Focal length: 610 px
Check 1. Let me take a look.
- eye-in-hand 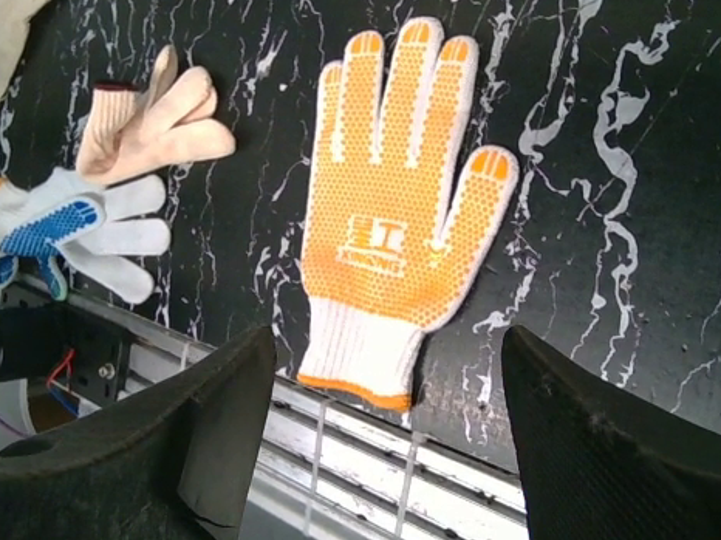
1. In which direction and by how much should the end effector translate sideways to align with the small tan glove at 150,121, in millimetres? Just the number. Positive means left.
+188
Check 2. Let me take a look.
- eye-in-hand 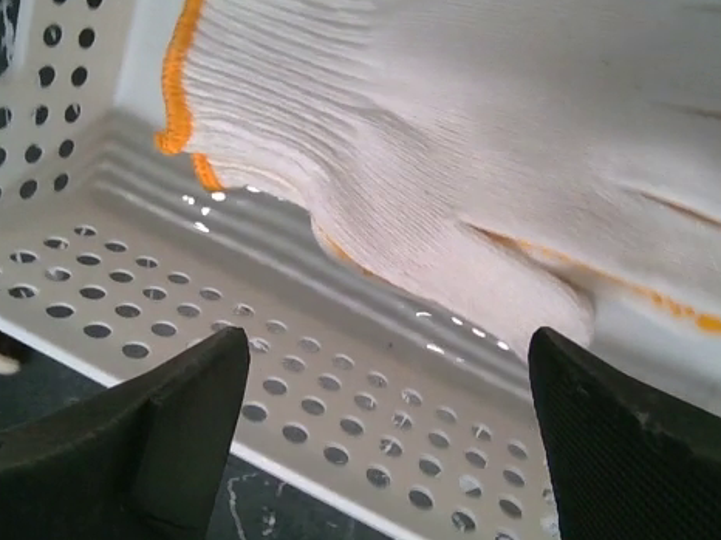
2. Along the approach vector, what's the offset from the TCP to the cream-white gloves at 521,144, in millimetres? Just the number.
79
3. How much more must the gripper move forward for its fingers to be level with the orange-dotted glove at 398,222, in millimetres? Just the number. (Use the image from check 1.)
171
